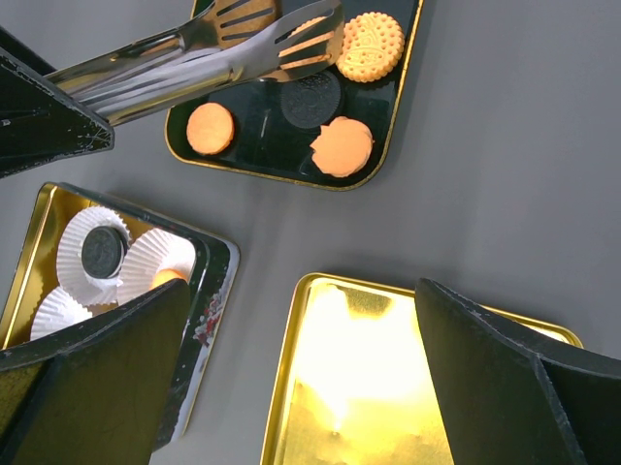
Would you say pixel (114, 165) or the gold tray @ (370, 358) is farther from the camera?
That would be pixel (114, 165).

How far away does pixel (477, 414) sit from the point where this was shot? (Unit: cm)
Maybe 9.6 cm.

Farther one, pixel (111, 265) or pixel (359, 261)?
Pixel (111, 265) is deeper.

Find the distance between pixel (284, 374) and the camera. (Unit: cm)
Depth: 27.6 cm.

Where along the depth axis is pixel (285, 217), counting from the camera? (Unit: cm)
Depth: 28.9 cm.

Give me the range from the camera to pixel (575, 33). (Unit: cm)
Estimated at 23.0 cm.

